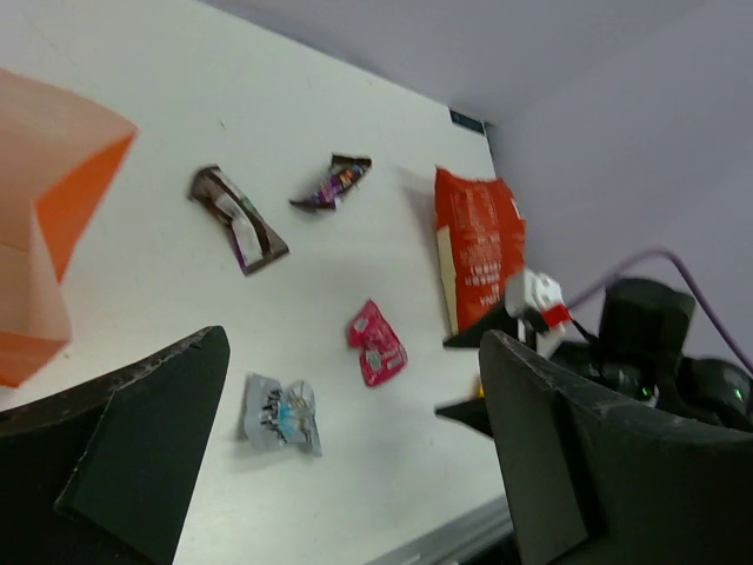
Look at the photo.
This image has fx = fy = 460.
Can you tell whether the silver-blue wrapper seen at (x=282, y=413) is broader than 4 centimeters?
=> yes
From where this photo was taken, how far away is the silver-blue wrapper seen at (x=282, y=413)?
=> The distance between the lens and the silver-blue wrapper seen at (x=282, y=413) is 49.3 centimeters.
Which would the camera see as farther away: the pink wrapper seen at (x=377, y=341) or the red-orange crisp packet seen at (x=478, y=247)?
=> Of the pink wrapper seen at (x=377, y=341) and the red-orange crisp packet seen at (x=478, y=247), the one sitting further away is the red-orange crisp packet.
